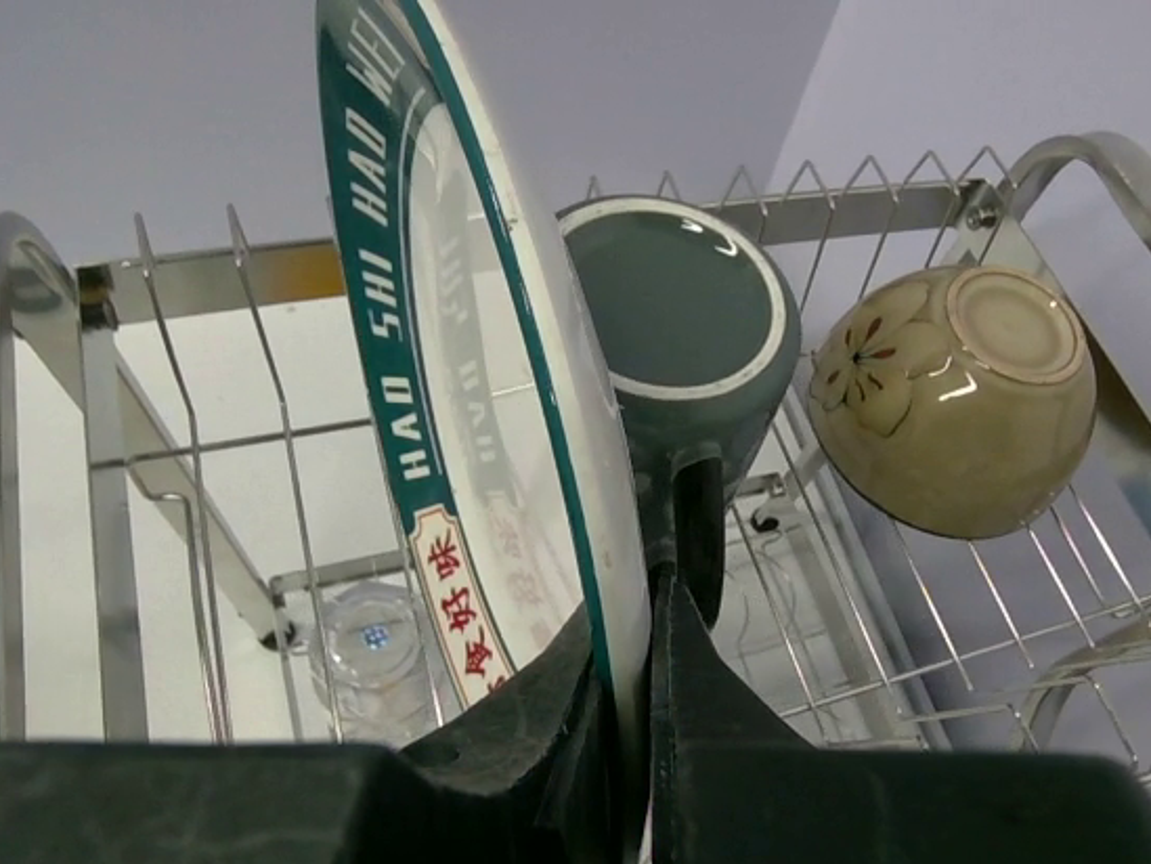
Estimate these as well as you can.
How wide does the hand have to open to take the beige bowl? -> Approx. 101 millimetres.
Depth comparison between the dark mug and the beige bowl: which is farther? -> The beige bowl.
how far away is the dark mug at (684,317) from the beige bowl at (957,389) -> Approx. 111 millimetres.
